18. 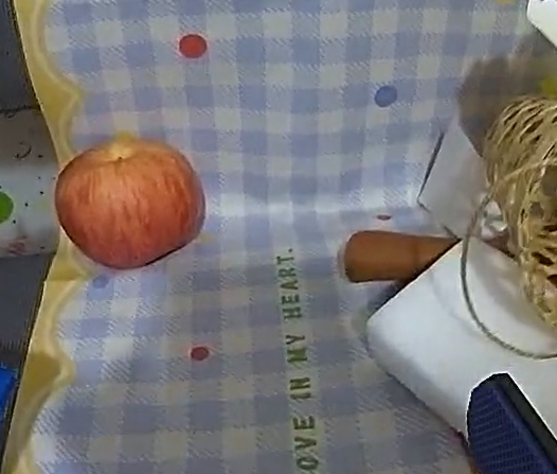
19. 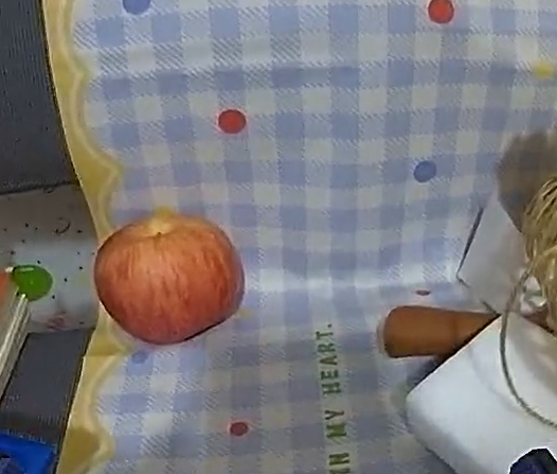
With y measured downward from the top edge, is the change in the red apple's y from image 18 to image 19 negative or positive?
Positive.
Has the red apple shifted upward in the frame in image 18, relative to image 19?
Yes.
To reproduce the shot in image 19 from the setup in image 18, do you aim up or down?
Up.
